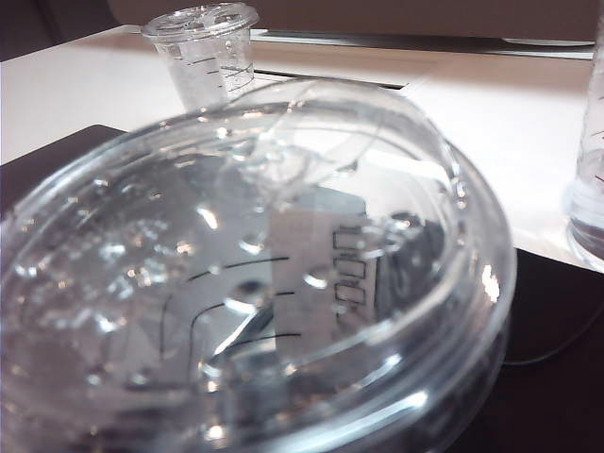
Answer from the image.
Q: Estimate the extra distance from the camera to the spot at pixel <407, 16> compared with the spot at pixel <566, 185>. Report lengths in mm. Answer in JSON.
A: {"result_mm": 261}
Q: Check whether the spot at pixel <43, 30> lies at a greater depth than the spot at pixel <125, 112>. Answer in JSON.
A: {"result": true}
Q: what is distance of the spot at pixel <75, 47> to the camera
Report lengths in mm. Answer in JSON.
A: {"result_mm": 908}
